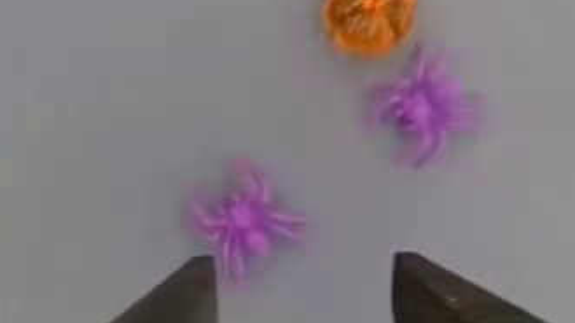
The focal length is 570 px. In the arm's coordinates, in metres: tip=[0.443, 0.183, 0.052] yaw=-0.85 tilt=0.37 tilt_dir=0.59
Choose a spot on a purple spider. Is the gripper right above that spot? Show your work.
Purple spider: pixel (236, 220)
Spot straight below the gripper: (278, 261)
Offset right in the image ≈ -0.012 m
Offset up in the image ≈ 0.011 m
Image right, in the arm's axes = (cos(yaw), sin(yaw)) = (cos(-0.85), sin(-0.85)) = (0.660, -0.751)
Image up, in the arm's axes = (-sin(yaw), cos(yaw)) = (0.751, 0.660)
Move = offset right · image right + offset up · image up = -0.012 · (0.660, -0.751) + 0.011 · (0.751, 0.660) = (0.000, 0.016) m
New position = tip + move = (0.443, 0.183) + (0.000, 0.016) = (0.443, 0.199) m
Distance to move = √(0.000² + 0.016²) = 0.016 m
Lined up (within 0.02 m)? 0.016 < 0.02, so yes
